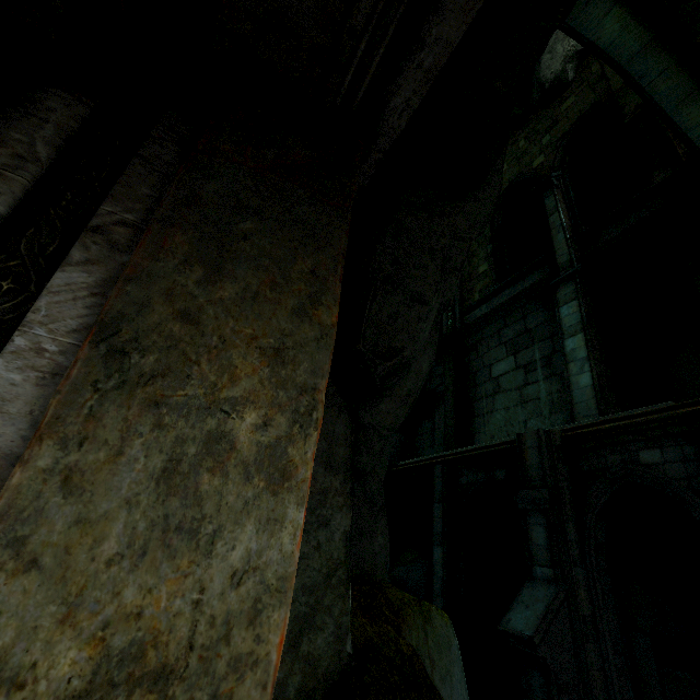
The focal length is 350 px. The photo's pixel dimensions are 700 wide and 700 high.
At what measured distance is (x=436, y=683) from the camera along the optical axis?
8.14 ft

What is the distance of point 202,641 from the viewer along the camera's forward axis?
2.30ft

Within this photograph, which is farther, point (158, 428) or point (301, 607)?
point (301, 607)

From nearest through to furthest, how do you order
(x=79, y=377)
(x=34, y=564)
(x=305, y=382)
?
1. (x=34, y=564)
2. (x=79, y=377)
3. (x=305, y=382)

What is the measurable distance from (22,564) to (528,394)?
40.0ft

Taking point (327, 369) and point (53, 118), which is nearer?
point (327, 369)

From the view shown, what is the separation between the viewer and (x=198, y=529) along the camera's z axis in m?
0.77

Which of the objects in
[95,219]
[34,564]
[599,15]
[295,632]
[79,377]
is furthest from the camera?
[599,15]

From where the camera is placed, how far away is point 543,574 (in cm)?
604

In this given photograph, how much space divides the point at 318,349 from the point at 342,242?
0.47m

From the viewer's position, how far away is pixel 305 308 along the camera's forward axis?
3.65 ft

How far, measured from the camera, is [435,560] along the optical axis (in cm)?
872

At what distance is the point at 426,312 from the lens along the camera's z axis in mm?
2893

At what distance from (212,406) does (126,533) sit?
12.0 inches

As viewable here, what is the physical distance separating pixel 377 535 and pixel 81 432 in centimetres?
318

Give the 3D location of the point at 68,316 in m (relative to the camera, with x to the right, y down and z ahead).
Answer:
(-0.81, -0.10, 1.01)

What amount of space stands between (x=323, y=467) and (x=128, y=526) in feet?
6.04

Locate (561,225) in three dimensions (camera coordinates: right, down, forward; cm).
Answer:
(698, -410, 1155)

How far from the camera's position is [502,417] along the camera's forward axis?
461 inches

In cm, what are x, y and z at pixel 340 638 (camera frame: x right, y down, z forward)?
(-5, 159, 193)

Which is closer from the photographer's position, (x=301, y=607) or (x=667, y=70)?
(x=301, y=607)

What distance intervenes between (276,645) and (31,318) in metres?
1.05

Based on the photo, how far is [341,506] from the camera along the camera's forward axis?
2393 mm
